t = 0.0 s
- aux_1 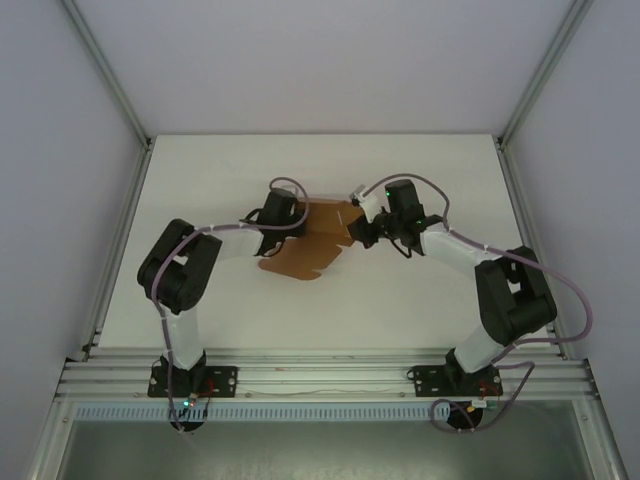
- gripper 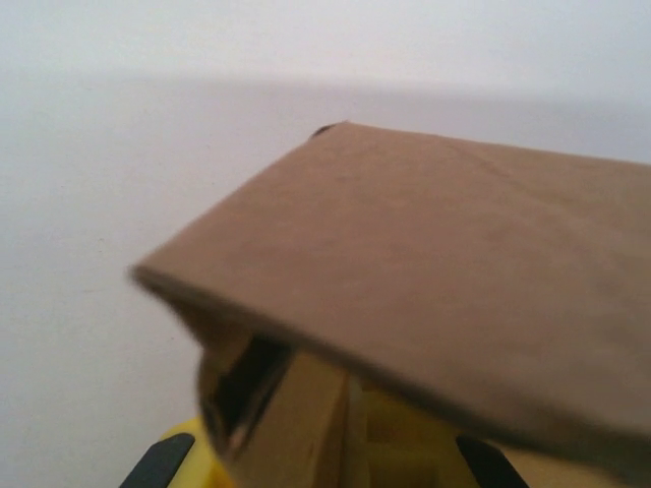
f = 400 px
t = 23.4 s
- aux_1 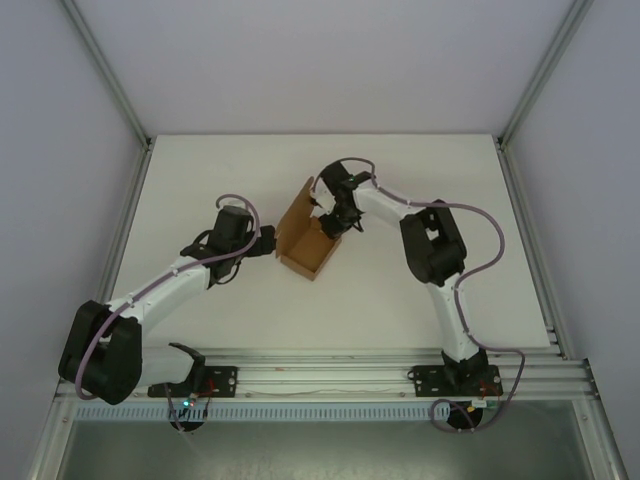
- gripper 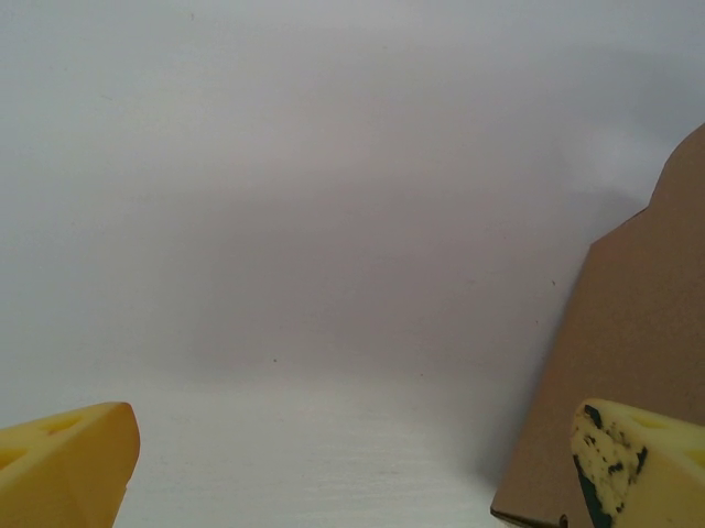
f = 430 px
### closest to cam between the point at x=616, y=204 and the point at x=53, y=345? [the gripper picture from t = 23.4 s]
the point at x=53, y=345

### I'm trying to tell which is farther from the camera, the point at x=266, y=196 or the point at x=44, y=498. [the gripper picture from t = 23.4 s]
the point at x=266, y=196

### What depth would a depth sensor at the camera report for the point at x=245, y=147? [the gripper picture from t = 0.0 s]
approx. 13.4 cm

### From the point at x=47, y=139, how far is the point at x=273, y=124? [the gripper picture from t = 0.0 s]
approx. 6.9 cm

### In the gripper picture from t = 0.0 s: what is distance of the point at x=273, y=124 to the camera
approx. 13.9 cm

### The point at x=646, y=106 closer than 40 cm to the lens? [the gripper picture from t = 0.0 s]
yes

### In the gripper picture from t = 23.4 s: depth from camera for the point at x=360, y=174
approx. 21.8 cm

